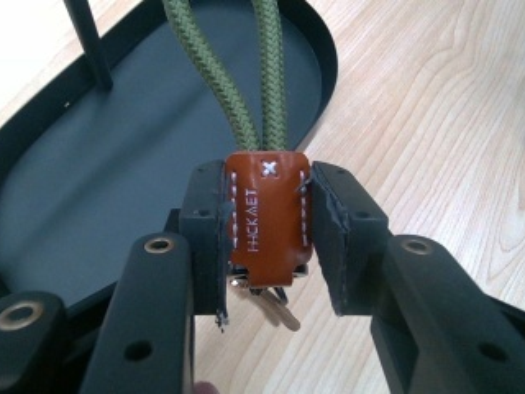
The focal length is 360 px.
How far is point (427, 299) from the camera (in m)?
0.061
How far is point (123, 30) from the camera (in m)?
0.257
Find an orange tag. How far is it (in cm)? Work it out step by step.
Location: (268, 192)
Edges: (266, 152), (272, 286)
Size in the image = √((272 − 266)² + (286 − 152)²) = 134 px
True size ≈ 3.8 cm
Distance = focal length × true size / size in the image = 360 × 3.8 / 134 = 10.2 cm
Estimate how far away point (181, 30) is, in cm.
11.1
